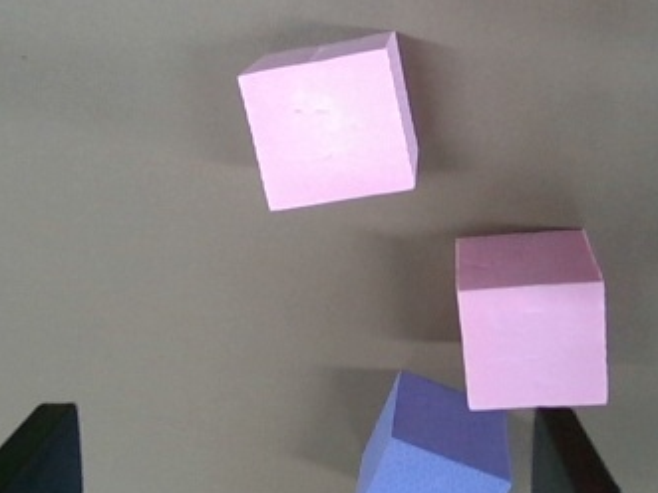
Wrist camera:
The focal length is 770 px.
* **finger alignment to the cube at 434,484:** right: 2 inches, down: 4 inches
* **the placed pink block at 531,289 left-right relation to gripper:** right
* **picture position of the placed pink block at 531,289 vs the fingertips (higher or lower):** higher
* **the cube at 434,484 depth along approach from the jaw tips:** 7 inches
